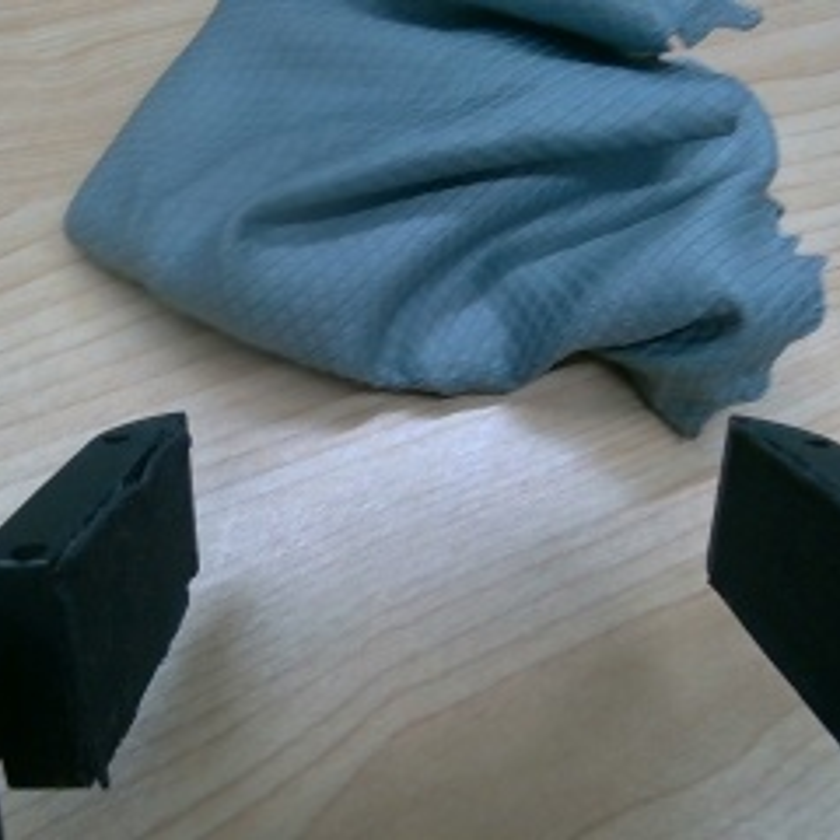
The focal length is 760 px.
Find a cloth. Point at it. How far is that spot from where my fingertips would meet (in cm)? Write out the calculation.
Where the fingertips would meet: pixel (446, 471), depth: about 11.4 cm
Cloth: pixel (463, 194), depth: about 12.8 cm
Forward = object depth - fingertip depth = 12.8 - 11.4 = 1.4 cm
Right of the fingertips: about 0.4 cm
Down from the fingertips: about -4.6 cm
Distance = sqrt(forward^2 + right^2 + down^2) = sqrt(1.4^2 + 0.4^2 + (-4.6)^2) = 4.8 cm
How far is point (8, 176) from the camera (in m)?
0.158
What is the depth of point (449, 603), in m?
0.115
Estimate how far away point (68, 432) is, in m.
0.126
